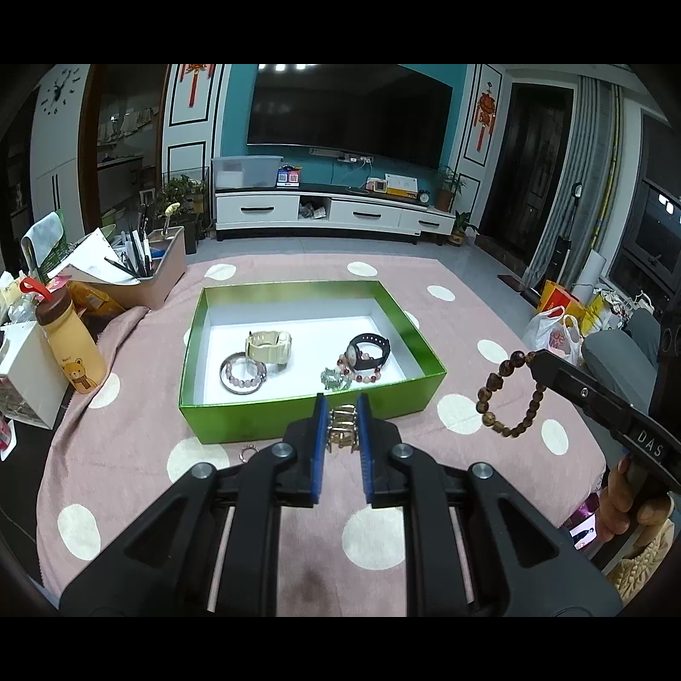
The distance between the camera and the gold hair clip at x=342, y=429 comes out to 11.4 cm.
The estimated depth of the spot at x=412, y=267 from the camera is 66.8 cm.
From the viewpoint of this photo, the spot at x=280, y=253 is 166.3 cm away.
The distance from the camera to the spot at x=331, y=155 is 177.0 cm.
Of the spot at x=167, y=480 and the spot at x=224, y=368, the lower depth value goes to the spot at x=167, y=480.
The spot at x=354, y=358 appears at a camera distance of 34.4 cm.
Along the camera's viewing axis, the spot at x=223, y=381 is 30.1 cm out.
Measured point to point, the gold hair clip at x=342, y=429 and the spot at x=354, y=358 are 23.1 cm apart.
